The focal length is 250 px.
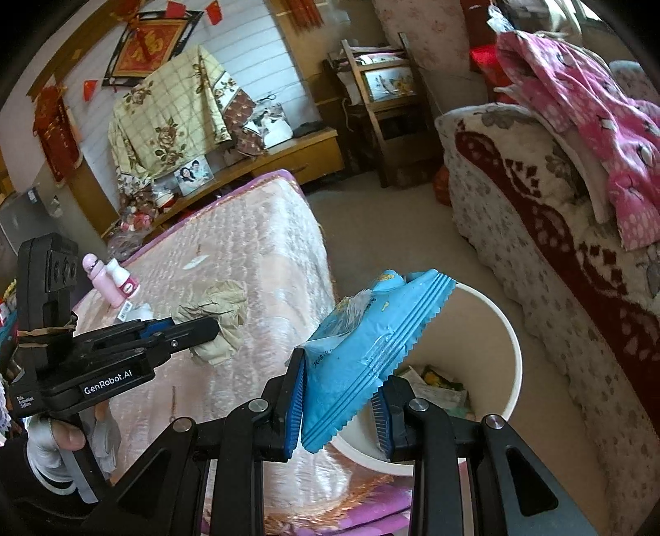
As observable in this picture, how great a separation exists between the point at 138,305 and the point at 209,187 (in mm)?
1138

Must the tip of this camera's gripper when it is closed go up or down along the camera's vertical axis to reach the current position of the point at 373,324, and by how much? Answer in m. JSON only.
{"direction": "up", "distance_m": 0.025}

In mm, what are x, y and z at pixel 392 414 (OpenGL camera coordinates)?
(19, -39, -73)

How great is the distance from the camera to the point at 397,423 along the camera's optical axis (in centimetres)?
7.0

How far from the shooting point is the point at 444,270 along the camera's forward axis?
83.0cm

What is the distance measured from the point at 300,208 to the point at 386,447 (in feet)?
2.07

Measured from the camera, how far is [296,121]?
1.42 meters

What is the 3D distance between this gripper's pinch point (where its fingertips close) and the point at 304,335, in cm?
18.4

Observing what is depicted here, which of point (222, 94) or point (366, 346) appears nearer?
point (366, 346)

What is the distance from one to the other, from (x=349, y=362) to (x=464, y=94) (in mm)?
1573

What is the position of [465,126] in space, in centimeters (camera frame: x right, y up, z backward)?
(32.6, 41.0, -46.5)

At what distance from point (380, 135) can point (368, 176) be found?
0.47 m

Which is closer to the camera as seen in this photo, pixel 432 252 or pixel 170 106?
pixel 432 252

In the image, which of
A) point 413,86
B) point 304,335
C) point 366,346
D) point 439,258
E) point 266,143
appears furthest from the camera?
point 266,143

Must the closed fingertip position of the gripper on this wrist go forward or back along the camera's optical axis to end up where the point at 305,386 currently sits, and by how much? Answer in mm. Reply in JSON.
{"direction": "back", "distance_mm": 33}

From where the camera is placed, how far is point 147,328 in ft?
0.54

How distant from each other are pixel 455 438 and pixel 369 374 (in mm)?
37

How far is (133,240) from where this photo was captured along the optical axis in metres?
1.29

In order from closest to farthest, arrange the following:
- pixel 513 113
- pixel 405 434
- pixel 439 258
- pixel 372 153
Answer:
pixel 405 434, pixel 513 113, pixel 439 258, pixel 372 153

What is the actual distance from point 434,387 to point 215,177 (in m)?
1.66

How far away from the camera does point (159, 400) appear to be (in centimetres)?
24.1

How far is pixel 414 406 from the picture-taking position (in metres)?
0.07

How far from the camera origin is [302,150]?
128.9cm

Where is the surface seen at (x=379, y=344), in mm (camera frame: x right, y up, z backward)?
(17, -19, -90)

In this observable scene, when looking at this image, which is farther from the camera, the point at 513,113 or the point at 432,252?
the point at 432,252

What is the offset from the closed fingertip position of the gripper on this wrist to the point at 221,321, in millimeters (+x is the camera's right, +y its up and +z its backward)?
(-89, 14, -60)

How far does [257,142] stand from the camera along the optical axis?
1355 millimetres
